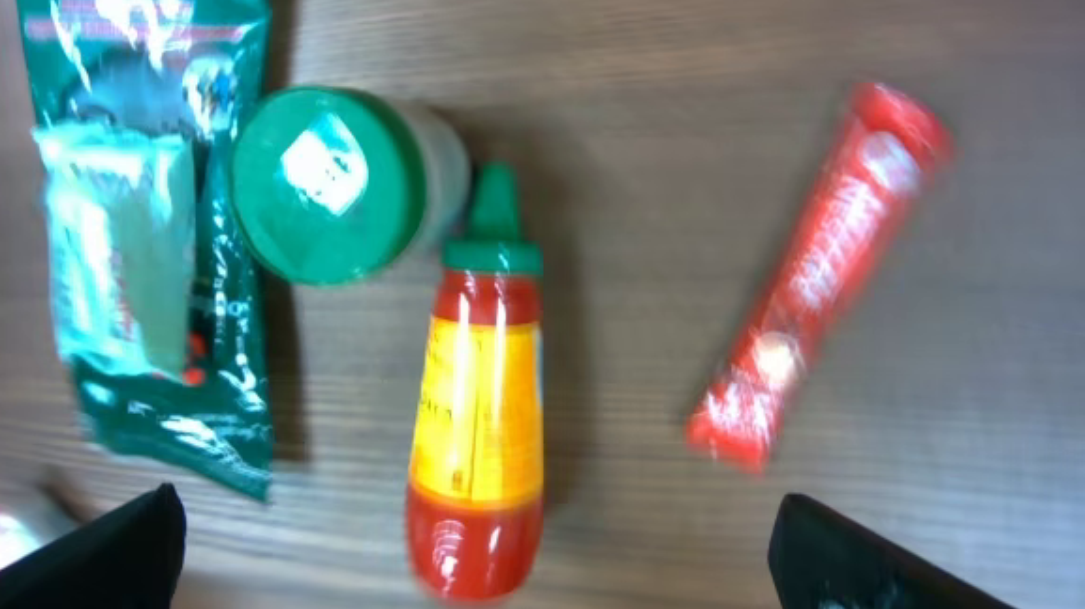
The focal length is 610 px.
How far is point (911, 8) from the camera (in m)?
0.22
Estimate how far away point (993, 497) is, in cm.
24.8
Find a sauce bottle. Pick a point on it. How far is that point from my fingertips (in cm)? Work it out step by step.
Where the fingertips would meet: pixel (476, 522), depth ≈ 9.5 cm
Sauce bottle: pixel (480, 435), depth ≈ 23.3 cm
Ahead = object depth − fingertip depth = 23.3 − 9.5 = 13.8 cm
Right of the fingertips ≈ 0.1 cm
Down from the fingertips ≈ 1.7 cm
Straight-line distance = √(ahead² + right² + down²) = √(13.8² + 0.1² + 1.7²) = 13.9 cm
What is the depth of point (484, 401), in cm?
23.2
